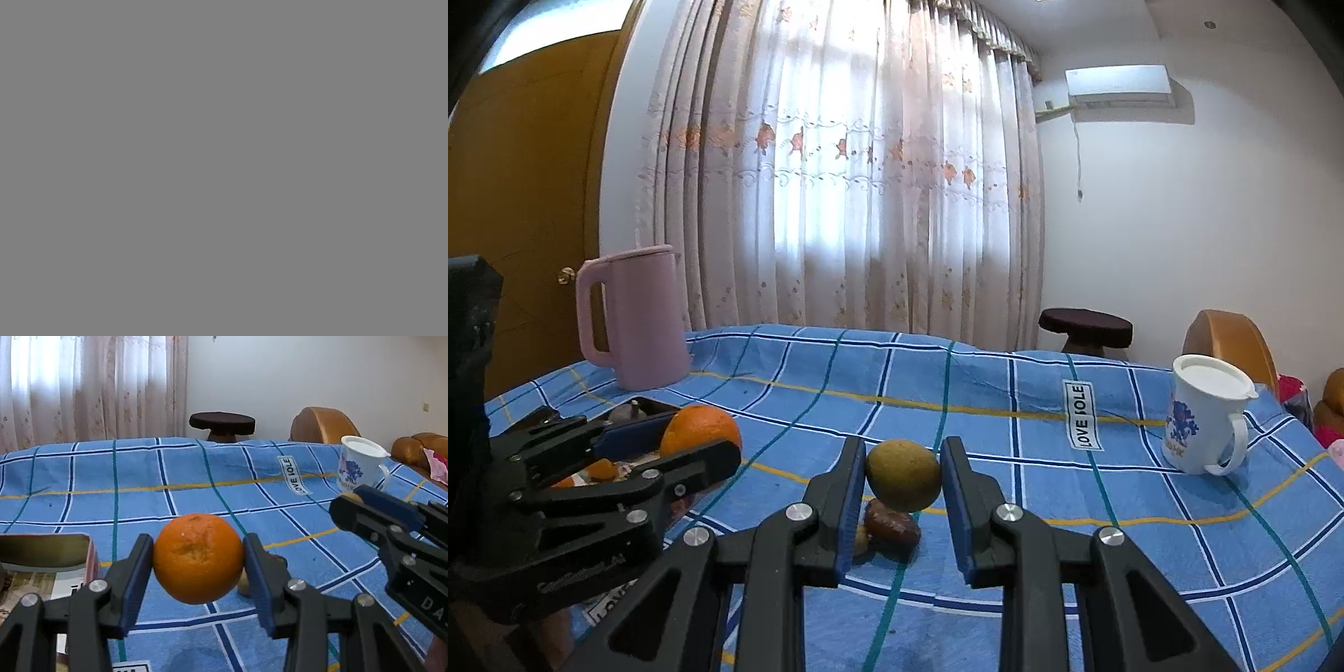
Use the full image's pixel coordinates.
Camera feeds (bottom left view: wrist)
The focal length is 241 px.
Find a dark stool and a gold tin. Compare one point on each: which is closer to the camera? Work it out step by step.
Dark stool: at (222, 424), depth ≈ 201.5 cm
Gold tin: at (27, 544), depth ≈ 18.1 cm
Depths: 18.1 < 201.5
Closer: gold tin
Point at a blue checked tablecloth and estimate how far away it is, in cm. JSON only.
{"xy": [165, 477], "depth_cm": 38.5}
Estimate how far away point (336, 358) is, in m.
1.96
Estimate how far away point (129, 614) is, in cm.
6.9
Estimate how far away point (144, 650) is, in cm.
14.2
